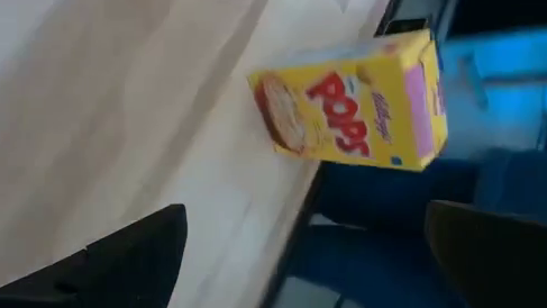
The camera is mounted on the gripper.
**Question:** Compute the depth of the spot at <520, 100> in camera coordinates. Answer in millimeters.
**Answer:** roughly 2439 mm

**Question:** Depth estimate for the spot at <155, 43>, please. Answer in millimeters.
**Answer:** roughly 240 mm

**Question:** Quick check: how far is the spot at <245, 233> from the spot at <215, 41> (millimeters)?
**Answer:** roughly 164 mm

**Question:** Need the closer of the spot at <523, 63> and the spot at <245, 233> to the camera.
**Answer:** the spot at <245, 233>

**Question:** Order the spot at <74, 120> and the spot at <215, 41> by distance to the camera: which is closest?
**Answer:** the spot at <74, 120>

**Question:** Taking depth into account, what's the distance between the spot at <523, 63> and the spot at <40, 213> (millimeters)?
**Answer:** roughly 2986 mm

**Question:** From this vantage point, how far off is the spot at <40, 213> (millimeters)?
**Answer:** roughly 193 mm

**Question:** How far off is the spot at <74, 120> from the spot at <520, 100> (millimeters)?
**Answer:** roughly 2874 mm

